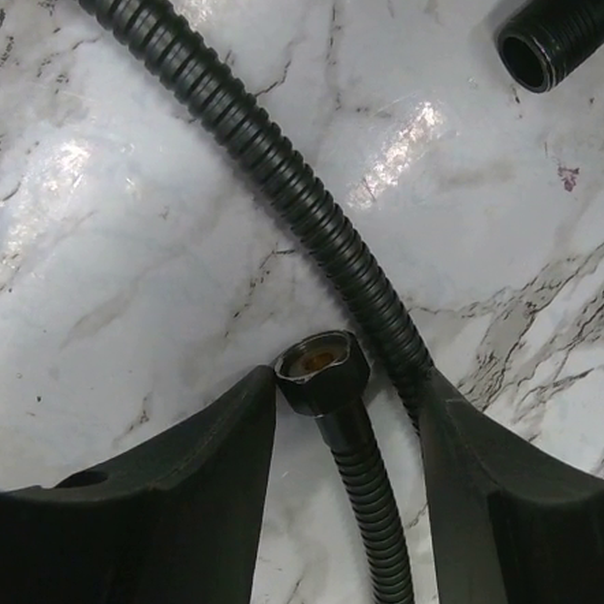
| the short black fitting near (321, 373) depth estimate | 14.0 centimetres |
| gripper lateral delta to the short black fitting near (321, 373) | 0.6 centimetres to the left |
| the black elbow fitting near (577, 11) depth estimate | 13.0 centimetres |
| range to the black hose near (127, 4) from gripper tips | 10.1 centimetres |
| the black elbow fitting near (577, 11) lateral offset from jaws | 5.7 centimetres to the right |
